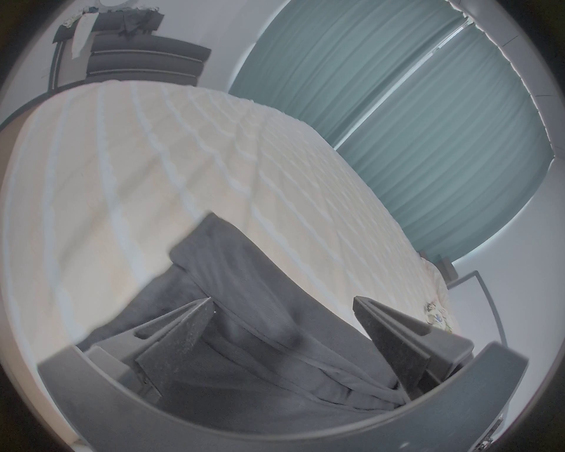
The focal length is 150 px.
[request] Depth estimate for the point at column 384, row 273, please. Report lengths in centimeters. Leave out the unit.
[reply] 35.3
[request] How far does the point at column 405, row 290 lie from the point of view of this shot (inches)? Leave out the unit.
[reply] 15.7
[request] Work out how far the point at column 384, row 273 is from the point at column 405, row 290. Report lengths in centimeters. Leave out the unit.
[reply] 16.7
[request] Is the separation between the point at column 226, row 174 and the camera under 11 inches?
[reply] yep
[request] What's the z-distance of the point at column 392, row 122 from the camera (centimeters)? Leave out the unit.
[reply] 97.7
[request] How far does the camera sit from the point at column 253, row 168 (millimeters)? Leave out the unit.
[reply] 255
